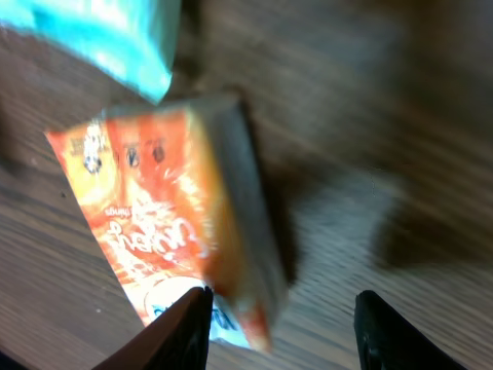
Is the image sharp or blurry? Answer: Blurry
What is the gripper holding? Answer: Nothing; it looks empty.
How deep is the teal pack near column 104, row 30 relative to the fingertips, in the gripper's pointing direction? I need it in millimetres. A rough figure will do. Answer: 9 millimetres.
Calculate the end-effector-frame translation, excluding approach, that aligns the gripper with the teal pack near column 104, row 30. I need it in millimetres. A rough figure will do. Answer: 40 millimetres left, then 72 millimetres up.
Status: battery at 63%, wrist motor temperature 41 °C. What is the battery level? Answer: The battery is at 63%.
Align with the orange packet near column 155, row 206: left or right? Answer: Left.
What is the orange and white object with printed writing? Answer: It looks like a small, shiny plastic packet.
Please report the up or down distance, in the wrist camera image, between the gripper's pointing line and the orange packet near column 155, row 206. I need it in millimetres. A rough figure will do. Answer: 30 millimetres up.
